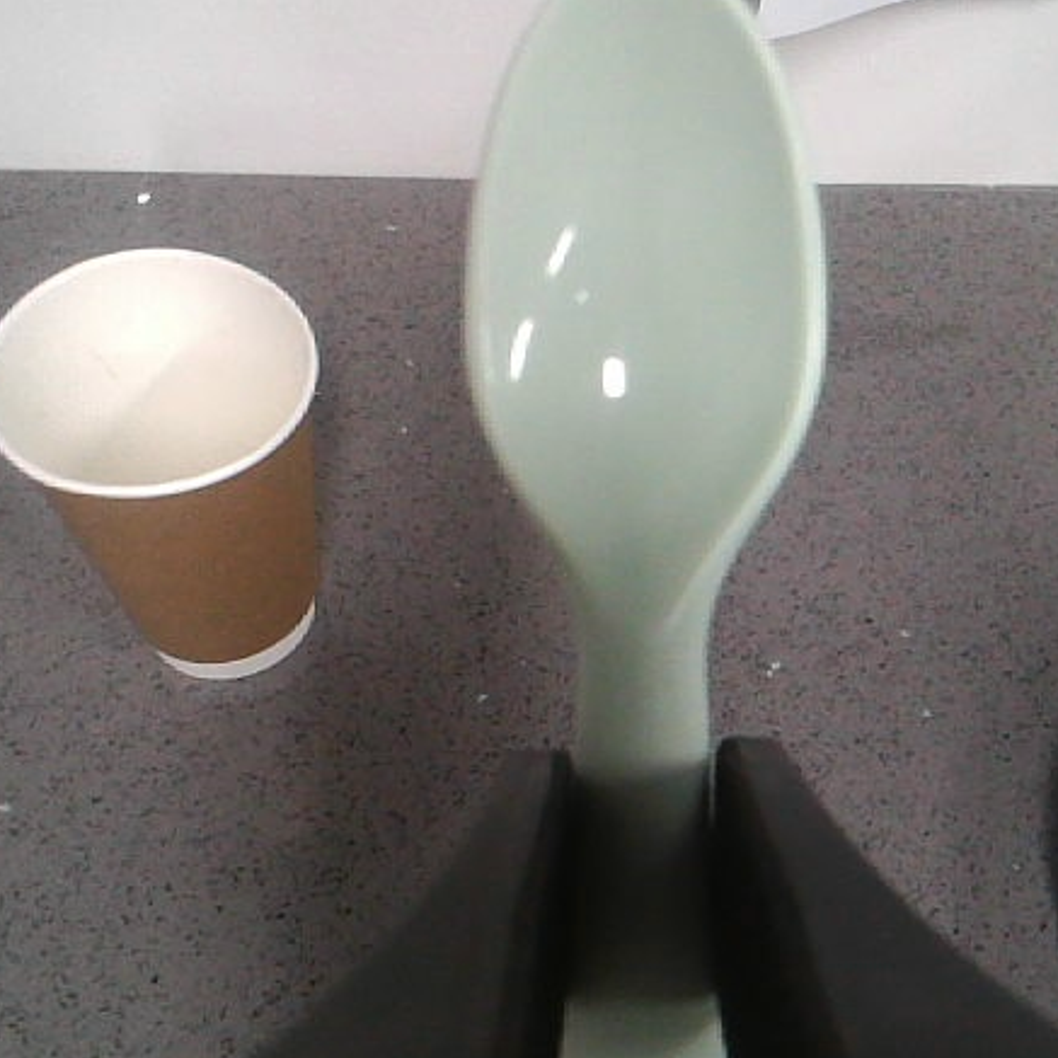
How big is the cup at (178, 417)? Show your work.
True size ≈ 12.8 cm
Edges: (66, 272), (315, 594)
Size in the image = √((315 - 66)² + (594 - 272)²) = 407 px
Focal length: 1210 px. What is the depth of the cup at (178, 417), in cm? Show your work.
Depth = focal length × true size / size in the image = 1210 × 12.8 / 407 = 38.1 cm
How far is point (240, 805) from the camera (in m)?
0.40
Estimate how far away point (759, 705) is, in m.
0.44
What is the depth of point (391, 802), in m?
0.40
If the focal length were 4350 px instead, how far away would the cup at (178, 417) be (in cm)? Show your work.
Depth = focal length × true size / size in the image = 4350 × 12.8 / 407 = 136.8 cm
